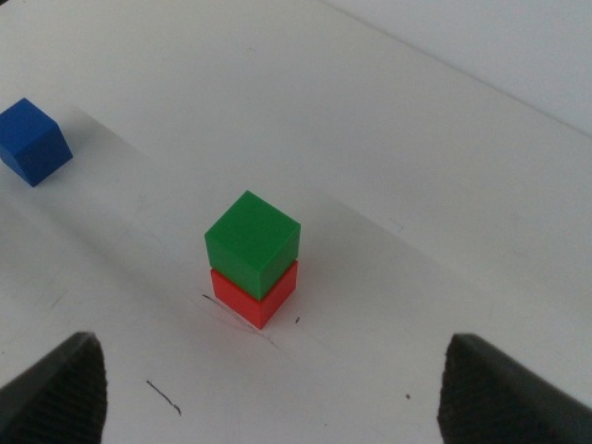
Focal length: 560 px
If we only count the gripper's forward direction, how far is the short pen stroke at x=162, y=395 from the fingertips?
0.27 meters
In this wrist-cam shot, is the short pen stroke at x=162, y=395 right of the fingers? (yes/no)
no
